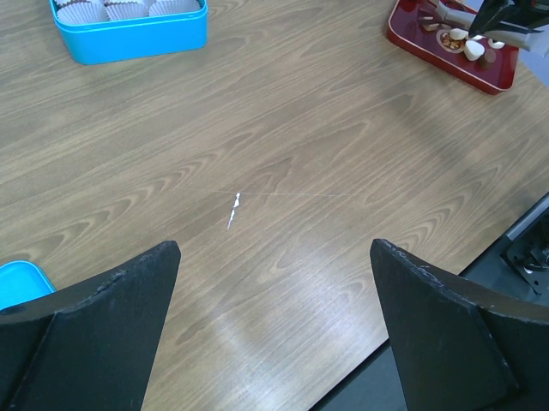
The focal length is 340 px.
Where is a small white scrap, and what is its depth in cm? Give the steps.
Location: (473, 50)
Edge pixels: (465, 42), (480, 57)
Apparent size = √((480 - 465)² + (57 - 42)²) = 21 px
Actual size ≈ 3.6 cm
Depth = focal length × actual size / apparent size = 340 × 3.6 / 21 = 58.3 cm
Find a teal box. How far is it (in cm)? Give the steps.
Location: (105, 42)
Edge pixels: (60, 32), (207, 32)
Apparent size = 207 - 60 = 147 px
Actual size ≈ 17.7 cm
Depth = focal length × actual size / apparent size = 340 × 17.7 / 147 = 40.9 cm
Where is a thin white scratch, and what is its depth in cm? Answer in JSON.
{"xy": [237, 200], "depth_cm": 41.6}
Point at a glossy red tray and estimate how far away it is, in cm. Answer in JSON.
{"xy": [433, 46], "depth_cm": 58.9}
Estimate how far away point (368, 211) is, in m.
0.45
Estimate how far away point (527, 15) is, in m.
0.43
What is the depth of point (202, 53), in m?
0.48
